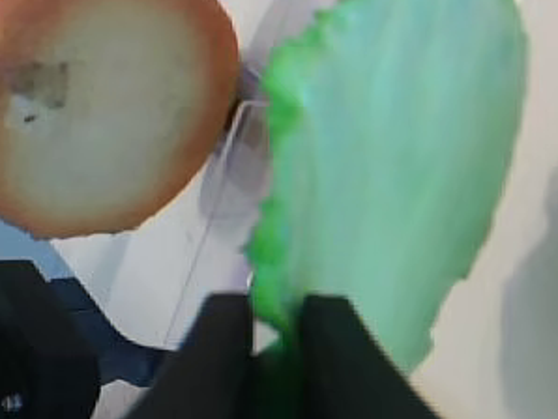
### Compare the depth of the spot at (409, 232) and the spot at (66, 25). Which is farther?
The spot at (66, 25) is further away.

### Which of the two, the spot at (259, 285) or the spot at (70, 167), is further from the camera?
I'd go with the spot at (70, 167).

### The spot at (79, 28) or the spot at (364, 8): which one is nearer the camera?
Going with the spot at (364, 8).

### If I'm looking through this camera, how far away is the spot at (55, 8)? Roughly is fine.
25 centimeters from the camera.

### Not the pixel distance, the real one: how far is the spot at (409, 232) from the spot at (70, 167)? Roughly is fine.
15 centimeters or so.

